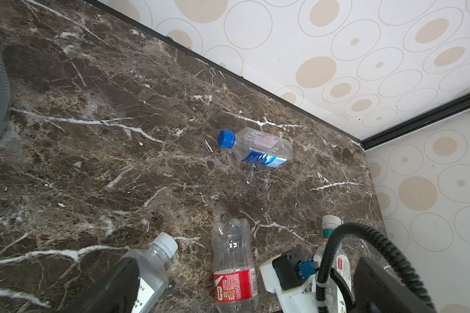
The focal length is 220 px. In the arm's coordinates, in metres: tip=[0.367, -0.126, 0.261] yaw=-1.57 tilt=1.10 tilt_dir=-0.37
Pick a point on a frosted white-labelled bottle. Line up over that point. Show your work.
Frosted white-labelled bottle: pixel (151, 258)
Going straight down, the gripper lands at: (125, 278)
Error right in the image ≈ 0.014 m
Error up in the image ≈ 0.018 m
Image right, in the arm's axes = (cos(yaw), sin(yaw)) = (cos(-1.57), sin(-1.57)) = (0.001, -1.000)
Image up, in the arm's axes = (-sin(yaw), cos(yaw)) = (1.000, 0.001)
Move = error right * image right + error up * image up = 0.014 * (0.001, -1.000) + 0.018 * (1.000, 0.001) = (0.018, -0.014) m
New position = tip + move = (0.367, -0.126) + (0.018, -0.014) = (0.385, -0.140) m
Length of the move = sqrt(0.018^2 + (-0.014)^2) = 0.023 m
Lined up already (within 0.02 m)? 0.023 >= 0.02, so no
